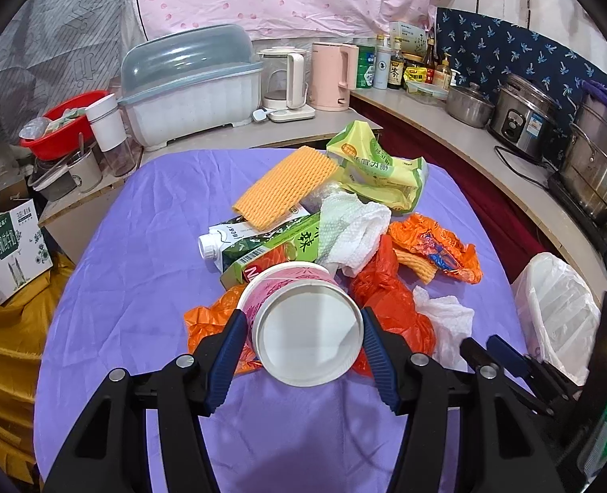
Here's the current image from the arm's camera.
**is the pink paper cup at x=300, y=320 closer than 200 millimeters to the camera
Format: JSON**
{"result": true}

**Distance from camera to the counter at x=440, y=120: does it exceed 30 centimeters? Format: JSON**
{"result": true}

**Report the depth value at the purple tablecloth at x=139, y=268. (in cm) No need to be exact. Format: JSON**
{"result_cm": 27}

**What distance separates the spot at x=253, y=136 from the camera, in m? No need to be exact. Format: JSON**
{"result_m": 0.59}

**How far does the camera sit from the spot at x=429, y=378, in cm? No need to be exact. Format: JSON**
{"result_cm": 6}

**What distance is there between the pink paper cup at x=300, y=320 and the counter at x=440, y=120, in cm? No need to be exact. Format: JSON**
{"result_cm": 80}

